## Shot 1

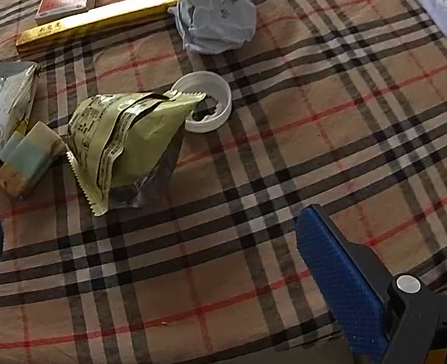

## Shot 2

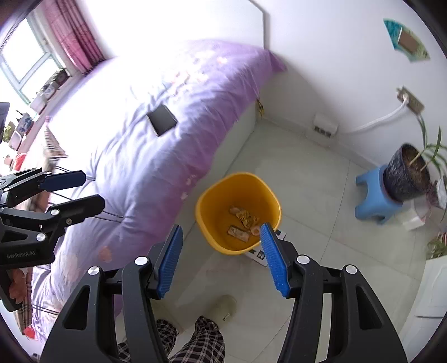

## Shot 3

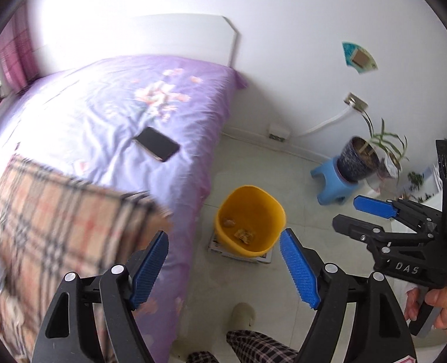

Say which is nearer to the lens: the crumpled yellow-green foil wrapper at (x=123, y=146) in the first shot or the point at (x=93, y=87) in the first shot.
the crumpled yellow-green foil wrapper at (x=123, y=146) in the first shot
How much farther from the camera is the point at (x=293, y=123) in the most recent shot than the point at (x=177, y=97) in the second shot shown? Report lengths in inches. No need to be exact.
19 in
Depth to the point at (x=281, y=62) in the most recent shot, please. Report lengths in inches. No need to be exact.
28 in
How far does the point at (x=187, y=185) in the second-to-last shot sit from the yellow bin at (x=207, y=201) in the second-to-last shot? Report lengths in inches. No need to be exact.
3 in
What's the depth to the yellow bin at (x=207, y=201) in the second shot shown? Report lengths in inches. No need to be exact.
20 in
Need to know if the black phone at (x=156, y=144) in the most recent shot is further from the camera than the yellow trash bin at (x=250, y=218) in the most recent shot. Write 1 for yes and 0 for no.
0
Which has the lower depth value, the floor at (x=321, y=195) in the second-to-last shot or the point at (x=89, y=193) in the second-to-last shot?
the point at (x=89, y=193) in the second-to-last shot
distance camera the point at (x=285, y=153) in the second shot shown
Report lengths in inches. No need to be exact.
37 in
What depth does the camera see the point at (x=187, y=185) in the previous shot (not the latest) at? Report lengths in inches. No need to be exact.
20 in
